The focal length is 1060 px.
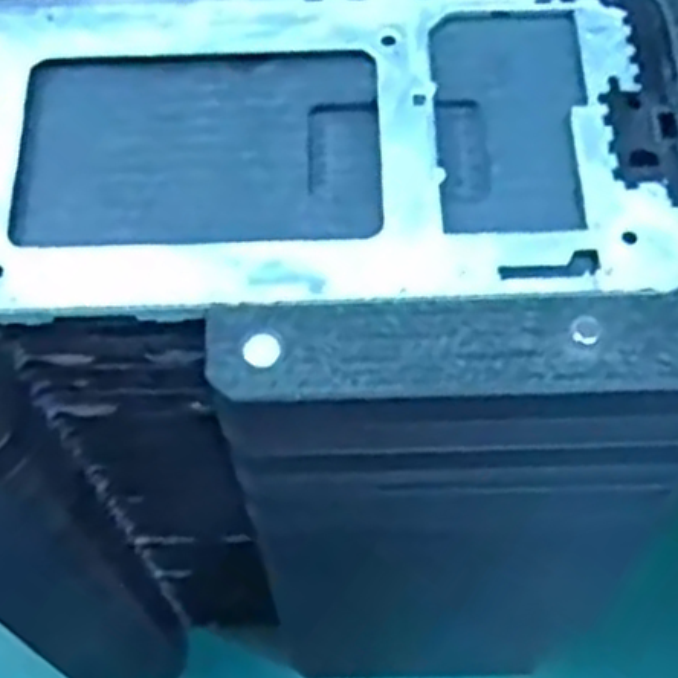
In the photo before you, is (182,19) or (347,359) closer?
(347,359)

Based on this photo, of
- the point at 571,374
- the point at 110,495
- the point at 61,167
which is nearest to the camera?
the point at 571,374

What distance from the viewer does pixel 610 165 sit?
0.202m

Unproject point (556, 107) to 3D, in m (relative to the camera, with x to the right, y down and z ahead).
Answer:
(0.043, -0.046, 0.212)

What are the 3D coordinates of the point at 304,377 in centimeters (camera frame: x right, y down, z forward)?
(-0.6, 0.7, 17.9)

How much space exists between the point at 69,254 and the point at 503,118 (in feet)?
0.291

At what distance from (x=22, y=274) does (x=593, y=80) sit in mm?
116

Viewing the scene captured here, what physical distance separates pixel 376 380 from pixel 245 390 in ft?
0.072

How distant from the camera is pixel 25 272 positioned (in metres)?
0.194

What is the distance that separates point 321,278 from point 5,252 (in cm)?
5.8

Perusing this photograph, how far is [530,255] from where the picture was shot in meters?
0.193

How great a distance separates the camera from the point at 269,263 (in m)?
0.193

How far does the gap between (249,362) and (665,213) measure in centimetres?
8.2

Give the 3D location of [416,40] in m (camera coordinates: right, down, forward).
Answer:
(0.016, -0.061, 0.218)

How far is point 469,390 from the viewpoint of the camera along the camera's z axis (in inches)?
6.97

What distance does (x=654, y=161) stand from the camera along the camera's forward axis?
0.203m

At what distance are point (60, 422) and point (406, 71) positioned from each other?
0.105 meters

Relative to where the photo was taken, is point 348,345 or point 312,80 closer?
point 348,345

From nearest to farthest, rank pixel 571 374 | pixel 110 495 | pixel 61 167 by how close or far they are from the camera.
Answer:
1. pixel 571 374
2. pixel 61 167
3. pixel 110 495

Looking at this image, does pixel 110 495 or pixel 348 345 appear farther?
pixel 110 495

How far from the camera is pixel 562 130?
20.9cm

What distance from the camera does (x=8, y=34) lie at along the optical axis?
0.729 feet

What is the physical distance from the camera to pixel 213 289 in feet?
0.617
